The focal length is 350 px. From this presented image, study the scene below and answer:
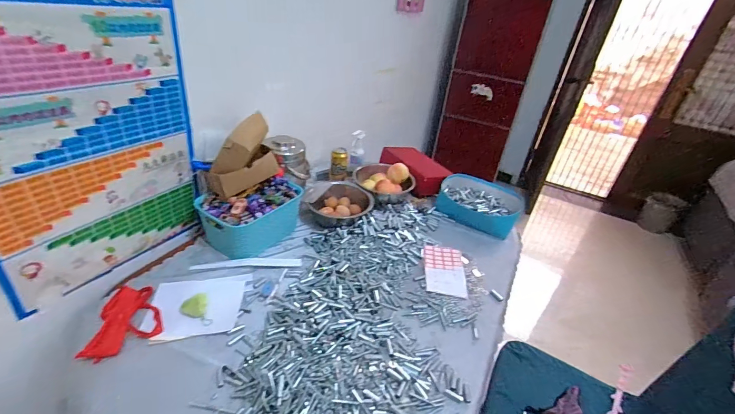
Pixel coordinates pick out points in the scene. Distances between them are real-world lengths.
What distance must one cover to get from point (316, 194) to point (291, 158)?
152 mm

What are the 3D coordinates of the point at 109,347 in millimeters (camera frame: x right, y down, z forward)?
(-548, 299, 747)

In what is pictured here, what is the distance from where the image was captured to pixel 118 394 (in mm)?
676

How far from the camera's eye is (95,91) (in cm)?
71.8

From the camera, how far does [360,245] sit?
1086 mm

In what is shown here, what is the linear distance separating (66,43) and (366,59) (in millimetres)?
1558

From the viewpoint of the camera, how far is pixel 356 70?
6.610 ft

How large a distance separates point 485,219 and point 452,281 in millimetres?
358

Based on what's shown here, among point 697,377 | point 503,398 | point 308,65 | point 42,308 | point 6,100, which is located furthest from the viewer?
point 308,65

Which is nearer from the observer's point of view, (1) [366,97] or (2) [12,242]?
(2) [12,242]

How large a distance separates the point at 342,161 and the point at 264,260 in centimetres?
49.4

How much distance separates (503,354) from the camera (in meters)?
1.25

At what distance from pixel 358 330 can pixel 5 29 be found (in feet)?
2.79

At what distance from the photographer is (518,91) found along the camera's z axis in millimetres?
2436

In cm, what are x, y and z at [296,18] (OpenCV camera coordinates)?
(-35.8, -94.4, 176.3)

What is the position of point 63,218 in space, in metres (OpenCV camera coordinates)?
(-0.643, 0.025, 0.744)

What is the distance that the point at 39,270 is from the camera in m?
0.73

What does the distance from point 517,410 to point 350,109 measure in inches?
66.79

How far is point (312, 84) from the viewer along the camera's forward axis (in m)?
1.94

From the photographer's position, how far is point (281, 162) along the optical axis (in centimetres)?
117.8

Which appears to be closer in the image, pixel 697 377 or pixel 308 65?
pixel 697 377

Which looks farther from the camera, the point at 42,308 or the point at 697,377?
the point at 697,377

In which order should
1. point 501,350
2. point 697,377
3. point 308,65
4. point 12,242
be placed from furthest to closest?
point 308,65 > point 501,350 > point 697,377 > point 12,242
